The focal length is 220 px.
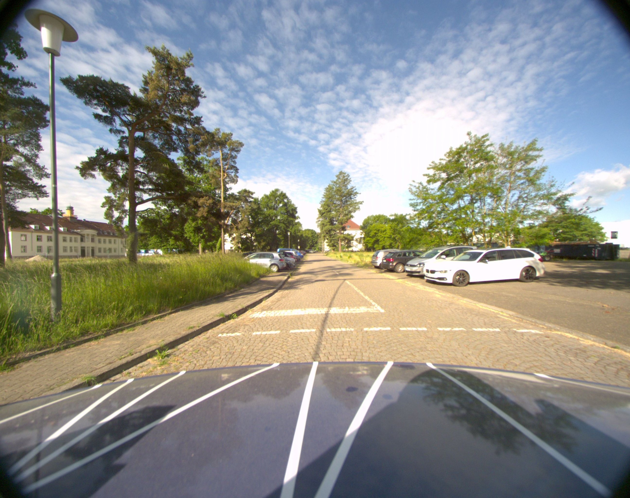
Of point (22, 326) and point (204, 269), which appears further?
point (204, 269)

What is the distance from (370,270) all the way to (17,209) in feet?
179

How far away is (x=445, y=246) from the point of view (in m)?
18.6

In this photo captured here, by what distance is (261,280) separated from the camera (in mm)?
11685

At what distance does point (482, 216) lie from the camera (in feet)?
56.1

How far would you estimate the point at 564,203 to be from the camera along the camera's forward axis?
16.1 m

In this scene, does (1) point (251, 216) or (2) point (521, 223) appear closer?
(2) point (521, 223)

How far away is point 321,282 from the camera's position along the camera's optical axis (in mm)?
11433

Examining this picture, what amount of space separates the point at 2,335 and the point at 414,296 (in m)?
9.42

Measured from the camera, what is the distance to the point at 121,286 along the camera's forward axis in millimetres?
5859

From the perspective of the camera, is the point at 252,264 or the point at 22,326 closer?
the point at 22,326

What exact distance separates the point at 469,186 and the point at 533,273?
31.7 ft

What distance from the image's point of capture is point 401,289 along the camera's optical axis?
30.6 ft

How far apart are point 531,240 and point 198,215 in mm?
26254

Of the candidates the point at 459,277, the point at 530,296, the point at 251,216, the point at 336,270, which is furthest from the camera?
the point at 251,216

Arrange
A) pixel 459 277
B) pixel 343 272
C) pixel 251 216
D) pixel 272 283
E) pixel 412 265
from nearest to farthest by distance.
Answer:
pixel 459 277 → pixel 272 283 → pixel 412 265 → pixel 343 272 → pixel 251 216

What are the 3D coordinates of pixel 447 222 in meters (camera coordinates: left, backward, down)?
(-11.89, -20.00, -2.59)

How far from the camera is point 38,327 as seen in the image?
368 centimetres

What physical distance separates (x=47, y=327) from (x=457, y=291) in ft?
36.3

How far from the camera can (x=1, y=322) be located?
3.98 meters

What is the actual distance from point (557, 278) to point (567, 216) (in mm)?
8558

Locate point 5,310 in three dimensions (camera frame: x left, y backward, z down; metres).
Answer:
(5.90, -4.20, 1.12)

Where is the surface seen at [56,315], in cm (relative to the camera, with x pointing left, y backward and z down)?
(451, -384, 111)
